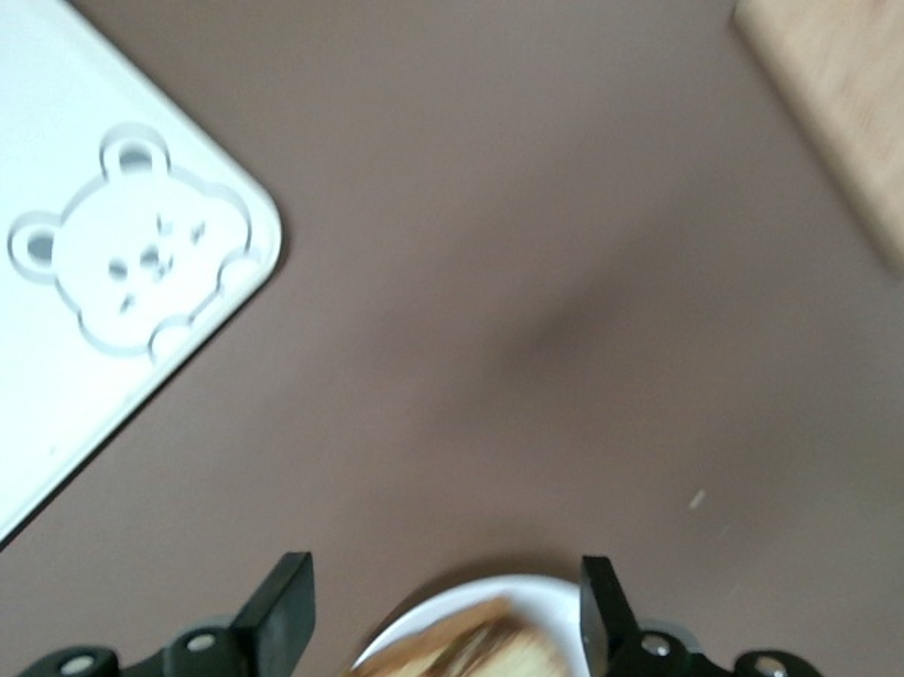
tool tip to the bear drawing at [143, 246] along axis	18.9 cm.
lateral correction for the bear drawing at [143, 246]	Left.
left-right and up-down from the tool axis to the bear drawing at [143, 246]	Left by 18.7 cm and up by 10.8 cm.
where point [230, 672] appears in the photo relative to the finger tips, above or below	Below.
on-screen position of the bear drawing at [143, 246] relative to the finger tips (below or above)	Above.
